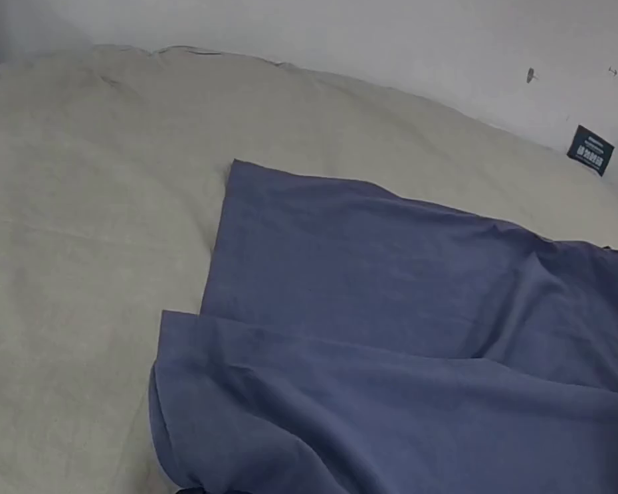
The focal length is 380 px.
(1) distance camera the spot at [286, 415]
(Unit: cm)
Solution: Roughly 16.6 centimeters.
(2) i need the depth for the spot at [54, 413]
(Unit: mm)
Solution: Estimated at 145 millimeters.
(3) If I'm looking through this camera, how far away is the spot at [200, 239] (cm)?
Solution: Looks like 26.9 centimeters.
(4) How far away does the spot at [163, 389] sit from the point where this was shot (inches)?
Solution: About 6.3 inches.
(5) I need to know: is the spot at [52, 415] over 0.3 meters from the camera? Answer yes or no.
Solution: No.
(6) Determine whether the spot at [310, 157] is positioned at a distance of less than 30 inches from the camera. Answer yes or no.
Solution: Yes.
